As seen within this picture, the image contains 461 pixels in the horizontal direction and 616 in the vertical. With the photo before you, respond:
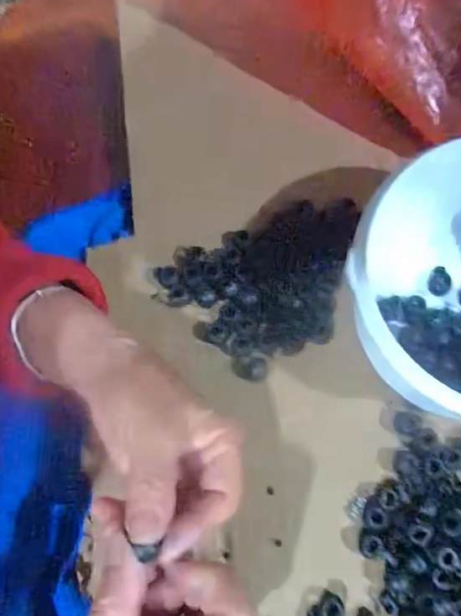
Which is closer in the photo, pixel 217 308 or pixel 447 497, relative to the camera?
pixel 447 497

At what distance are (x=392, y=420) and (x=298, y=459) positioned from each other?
6.6cm

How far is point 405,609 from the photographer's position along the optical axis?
237 mm

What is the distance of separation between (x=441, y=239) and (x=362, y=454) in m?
0.166

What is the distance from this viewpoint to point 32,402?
292 millimetres

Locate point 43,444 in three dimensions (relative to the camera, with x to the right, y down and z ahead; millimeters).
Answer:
(-116, 88, 294)

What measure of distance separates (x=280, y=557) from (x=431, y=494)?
9.8 cm

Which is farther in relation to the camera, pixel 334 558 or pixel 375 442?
pixel 375 442

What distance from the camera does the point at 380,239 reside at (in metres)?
0.357

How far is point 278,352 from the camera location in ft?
1.006

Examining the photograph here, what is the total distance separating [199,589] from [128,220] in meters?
0.259

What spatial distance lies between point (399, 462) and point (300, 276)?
0.455 ft

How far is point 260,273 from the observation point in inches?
12.64

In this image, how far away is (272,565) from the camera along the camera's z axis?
259 millimetres

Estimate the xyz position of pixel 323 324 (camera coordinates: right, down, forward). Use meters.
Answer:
(0.064, 0.014, 0.314)

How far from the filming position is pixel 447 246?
33.7 cm

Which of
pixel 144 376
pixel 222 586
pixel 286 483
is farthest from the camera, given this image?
pixel 286 483

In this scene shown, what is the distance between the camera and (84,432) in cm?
29.6

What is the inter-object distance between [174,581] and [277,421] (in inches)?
5.00

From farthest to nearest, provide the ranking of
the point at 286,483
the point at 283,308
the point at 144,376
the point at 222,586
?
the point at 283,308 > the point at 286,483 > the point at 144,376 > the point at 222,586

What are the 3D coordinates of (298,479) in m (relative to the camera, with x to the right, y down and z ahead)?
(0.044, 0.110, 0.281)

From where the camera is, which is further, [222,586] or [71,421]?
[71,421]

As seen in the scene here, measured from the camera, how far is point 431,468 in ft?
0.873
